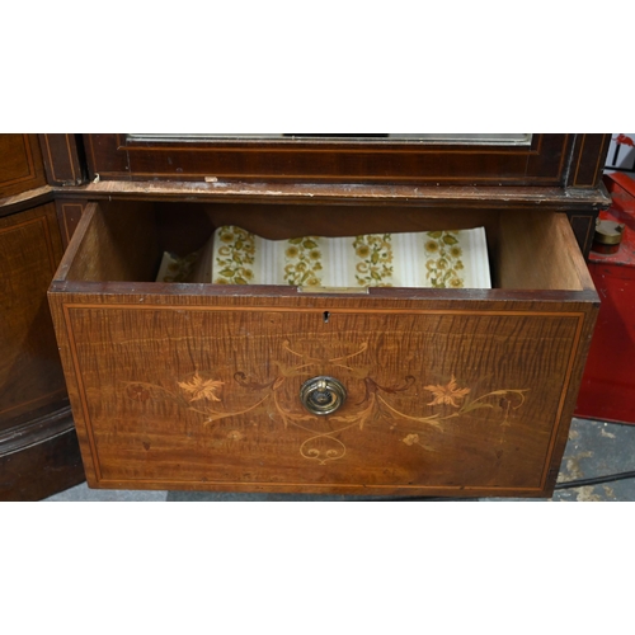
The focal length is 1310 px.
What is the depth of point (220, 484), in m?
1.38
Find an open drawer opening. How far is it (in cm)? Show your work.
Position in the image: (193, 227)
Endpoints: (75, 235), (574, 243)
Size in the image = √((574 − 75)² + (243 − 235)²) = 499 px
Physical size ≈ 59.0 cm
Depth = focal length × physical size / size in the image = 1310 × 59.0 / 499 = 154.9 cm
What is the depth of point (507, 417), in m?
1.32
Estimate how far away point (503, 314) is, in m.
1.25
